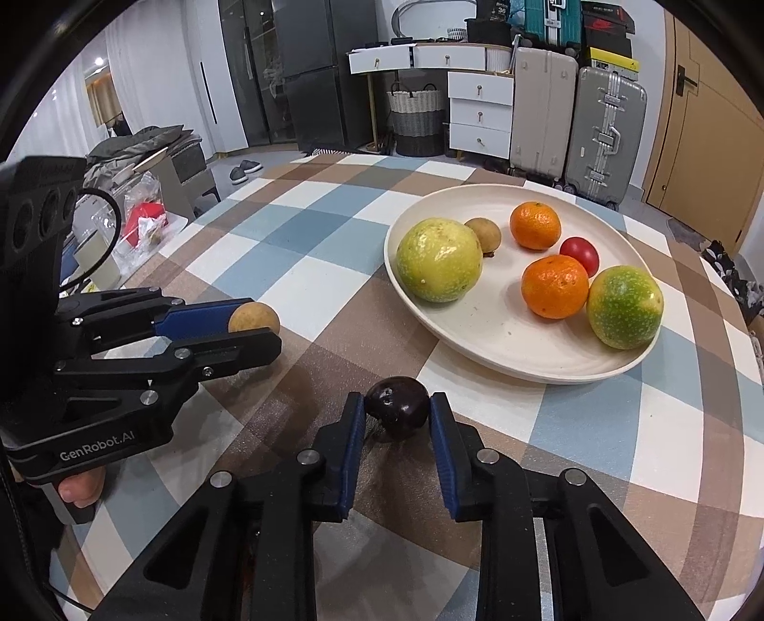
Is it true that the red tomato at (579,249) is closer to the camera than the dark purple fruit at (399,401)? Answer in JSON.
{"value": "no"}
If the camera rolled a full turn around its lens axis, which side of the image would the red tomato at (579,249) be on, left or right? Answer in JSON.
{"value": "right"}
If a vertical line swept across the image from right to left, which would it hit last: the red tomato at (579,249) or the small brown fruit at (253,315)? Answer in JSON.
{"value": "the small brown fruit"}
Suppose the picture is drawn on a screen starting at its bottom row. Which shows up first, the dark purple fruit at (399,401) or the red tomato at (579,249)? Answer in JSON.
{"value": "the dark purple fruit"}
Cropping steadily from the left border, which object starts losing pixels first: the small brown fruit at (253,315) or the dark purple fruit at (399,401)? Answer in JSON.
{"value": "the small brown fruit"}
